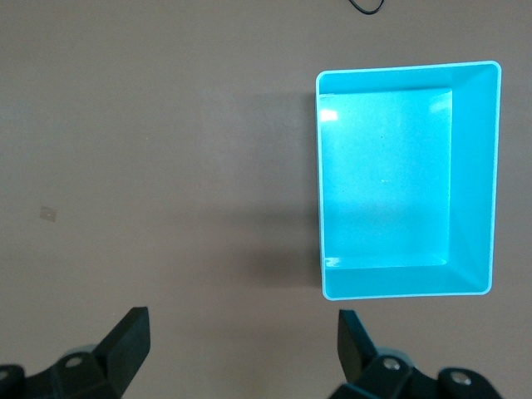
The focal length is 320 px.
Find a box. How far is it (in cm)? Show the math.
Position in the image: (473, 166)
Edge pixels: (407, 67), (414, 296)
Size in pixels = √((414 - 407)² + (296 - 67)²) = 229 px
Actual size ≈ 31.9 cm
Depth = focal length · actual size / size in pixels = 320 · 31.9 / 229 = 44.6 cm
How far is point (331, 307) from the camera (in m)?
0.569
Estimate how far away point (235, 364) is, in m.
0.590
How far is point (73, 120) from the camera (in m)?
0.545
